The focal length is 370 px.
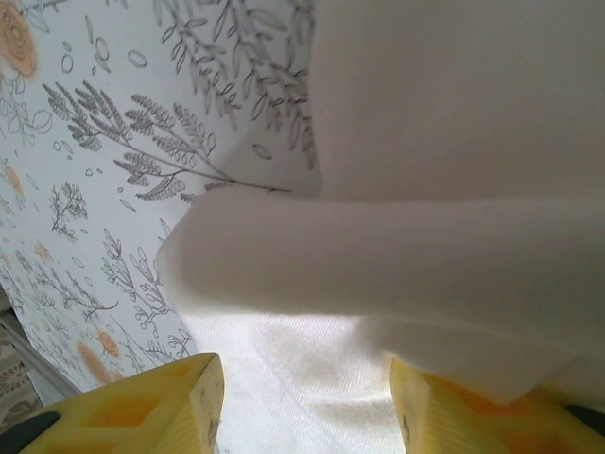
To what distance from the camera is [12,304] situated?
0.327m

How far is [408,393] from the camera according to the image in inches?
3.28

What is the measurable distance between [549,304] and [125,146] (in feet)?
0.407

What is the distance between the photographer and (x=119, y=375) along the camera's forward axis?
23.4 centimetres

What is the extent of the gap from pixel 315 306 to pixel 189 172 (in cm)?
5.4

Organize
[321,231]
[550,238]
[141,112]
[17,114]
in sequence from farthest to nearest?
[17,114] > [141,112] > [321,231] > [550,238]

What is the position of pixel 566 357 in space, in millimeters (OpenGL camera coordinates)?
(46, -23, -64)

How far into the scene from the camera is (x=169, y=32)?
90mm

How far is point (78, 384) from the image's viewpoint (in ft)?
1.020

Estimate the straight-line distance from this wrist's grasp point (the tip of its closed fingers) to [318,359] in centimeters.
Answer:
1.1

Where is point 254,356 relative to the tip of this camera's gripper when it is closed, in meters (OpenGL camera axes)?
(-0.018, -0.007, -0.028)

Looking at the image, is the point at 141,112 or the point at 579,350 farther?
the point at 141,112

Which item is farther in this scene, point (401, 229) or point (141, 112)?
point (141, 112)

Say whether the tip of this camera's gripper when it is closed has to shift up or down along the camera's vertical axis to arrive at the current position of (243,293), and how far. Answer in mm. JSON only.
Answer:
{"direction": "up", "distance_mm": 18}

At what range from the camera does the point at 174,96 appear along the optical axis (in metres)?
0.098

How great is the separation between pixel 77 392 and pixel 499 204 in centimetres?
38.3

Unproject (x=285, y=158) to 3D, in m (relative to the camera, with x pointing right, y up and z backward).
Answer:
(-0.005, 0.016, -0.086)

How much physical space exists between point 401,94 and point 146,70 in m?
0.072

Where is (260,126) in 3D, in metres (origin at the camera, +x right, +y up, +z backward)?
(-0.010, 0.023, -0.086)

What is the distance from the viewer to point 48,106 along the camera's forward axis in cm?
14.0

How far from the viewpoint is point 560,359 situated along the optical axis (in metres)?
0.065

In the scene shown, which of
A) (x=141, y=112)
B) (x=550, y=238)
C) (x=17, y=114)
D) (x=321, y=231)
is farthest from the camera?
(x=17, y=114)

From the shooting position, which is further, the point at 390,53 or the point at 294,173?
the point at 294,173

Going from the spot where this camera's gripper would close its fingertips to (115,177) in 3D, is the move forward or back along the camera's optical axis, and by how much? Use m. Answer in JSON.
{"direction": "forward", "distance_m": 0.040}

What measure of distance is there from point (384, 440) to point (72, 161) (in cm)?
15.3

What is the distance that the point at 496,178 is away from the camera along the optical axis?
64 mm

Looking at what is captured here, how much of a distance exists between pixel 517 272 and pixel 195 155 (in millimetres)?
84
